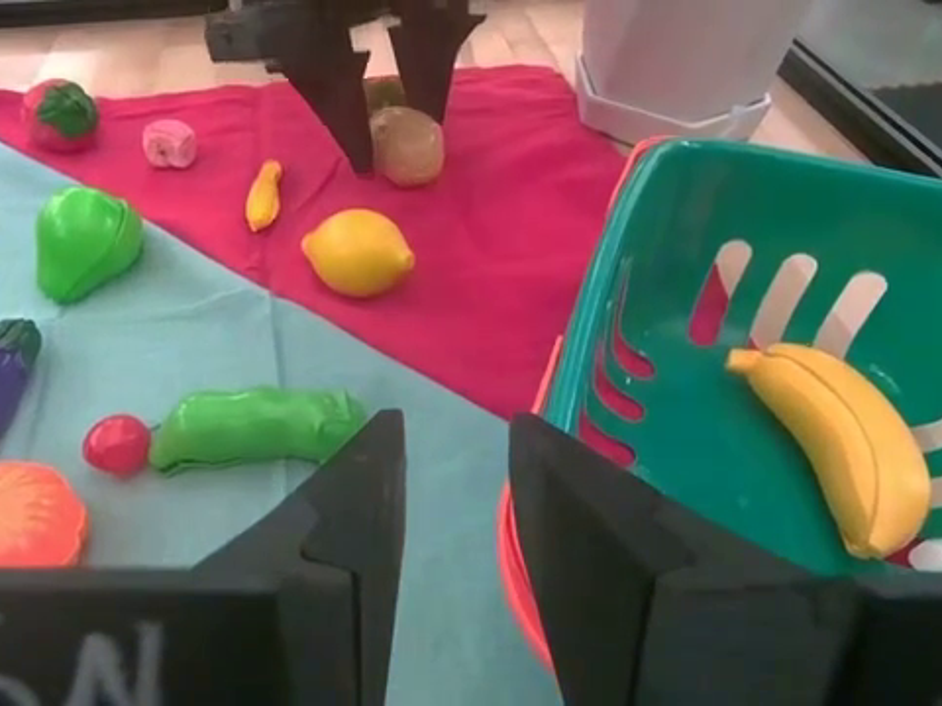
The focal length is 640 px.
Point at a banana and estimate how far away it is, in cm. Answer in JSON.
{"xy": [833, 442], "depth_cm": 24.2}
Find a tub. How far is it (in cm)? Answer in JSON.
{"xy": [656, 295], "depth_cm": 30.2}
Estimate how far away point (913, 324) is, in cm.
26.7
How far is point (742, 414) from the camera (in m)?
0.279
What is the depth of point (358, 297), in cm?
32.5
